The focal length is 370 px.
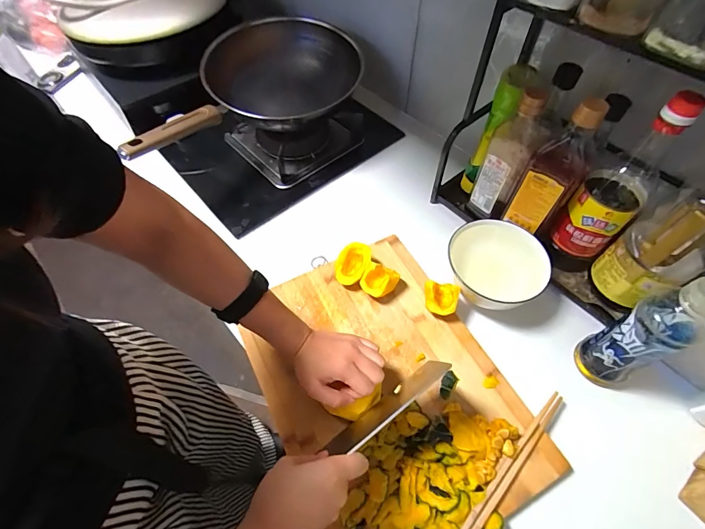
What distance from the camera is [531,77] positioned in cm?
54.7

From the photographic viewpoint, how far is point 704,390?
1.636 ft

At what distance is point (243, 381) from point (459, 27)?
1.23 metres

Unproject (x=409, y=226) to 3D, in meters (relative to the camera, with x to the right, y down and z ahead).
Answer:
(0.151, -0.099, 0.962)

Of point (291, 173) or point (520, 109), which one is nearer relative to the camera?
point (520, 109)

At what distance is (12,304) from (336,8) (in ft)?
3.17

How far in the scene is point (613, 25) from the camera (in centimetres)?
39.3

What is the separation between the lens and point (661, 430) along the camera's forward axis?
1.728ft

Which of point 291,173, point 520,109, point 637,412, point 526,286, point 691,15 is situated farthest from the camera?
point 291,173

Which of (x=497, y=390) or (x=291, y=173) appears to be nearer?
(x=497, y=390)

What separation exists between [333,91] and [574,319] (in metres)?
0.64

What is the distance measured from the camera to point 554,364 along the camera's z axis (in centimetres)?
61.4

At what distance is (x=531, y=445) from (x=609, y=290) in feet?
0.86

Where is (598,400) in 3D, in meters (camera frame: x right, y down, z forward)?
(0.392, 0.216, 0.581)

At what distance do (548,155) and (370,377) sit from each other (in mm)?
389

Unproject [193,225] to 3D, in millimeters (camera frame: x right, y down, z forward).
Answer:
(-156, -38, 360)

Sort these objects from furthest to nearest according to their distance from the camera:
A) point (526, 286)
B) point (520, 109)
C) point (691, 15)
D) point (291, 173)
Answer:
point (291, 173) → point (526, 286) → point (520, 109) → point (691, 15)

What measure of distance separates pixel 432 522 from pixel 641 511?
13.22 inches

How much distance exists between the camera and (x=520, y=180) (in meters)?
0.56

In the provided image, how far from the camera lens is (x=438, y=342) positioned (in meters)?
0.54

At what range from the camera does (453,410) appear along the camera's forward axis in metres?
0.48

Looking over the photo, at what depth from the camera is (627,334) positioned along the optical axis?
0.44 meters

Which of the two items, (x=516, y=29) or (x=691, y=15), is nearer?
(x=691, y=15)
